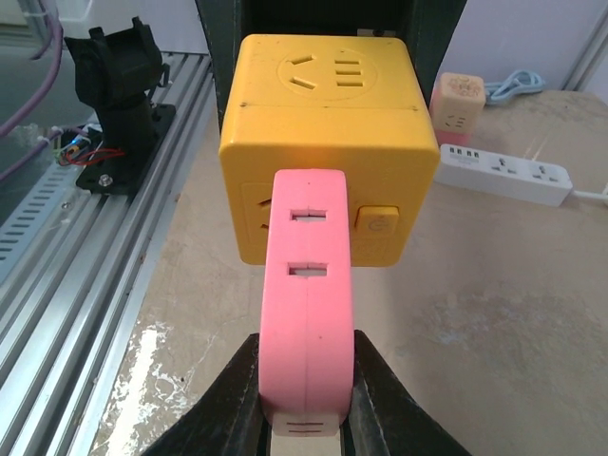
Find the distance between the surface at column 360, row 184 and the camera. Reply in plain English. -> It's about 10.4 centimeters away.
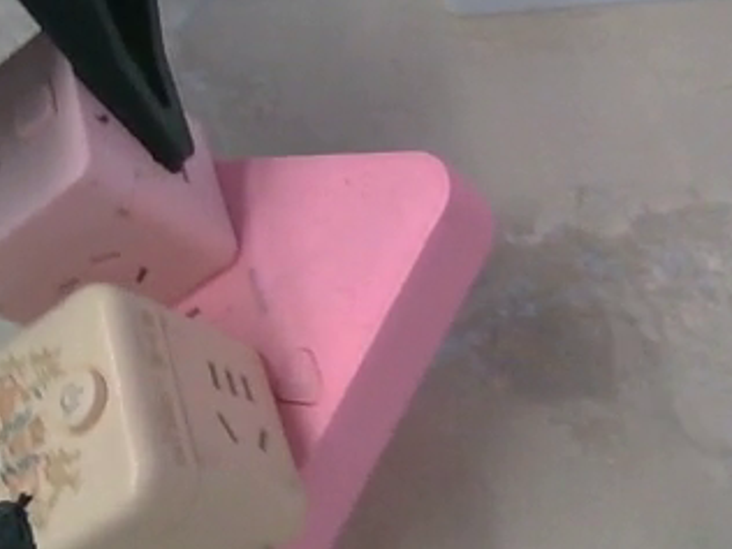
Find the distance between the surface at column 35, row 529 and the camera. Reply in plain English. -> It's about 18.5 centimeters away.
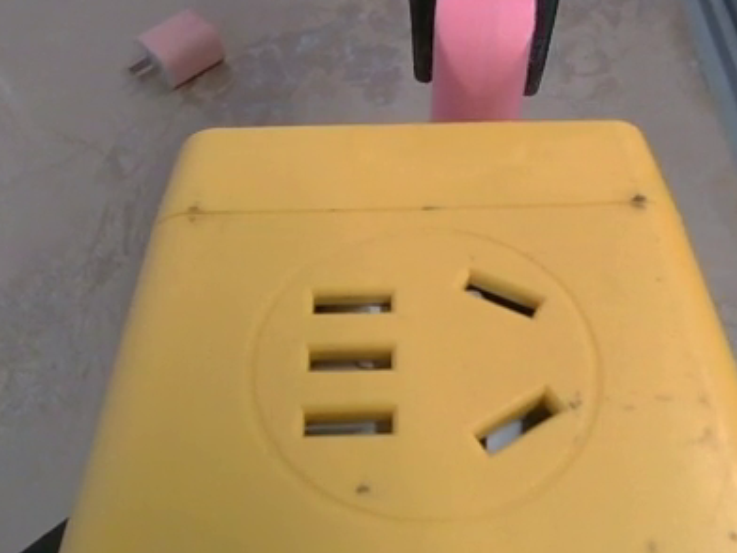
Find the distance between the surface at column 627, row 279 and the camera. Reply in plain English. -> It's about 6.9 centimeters away.
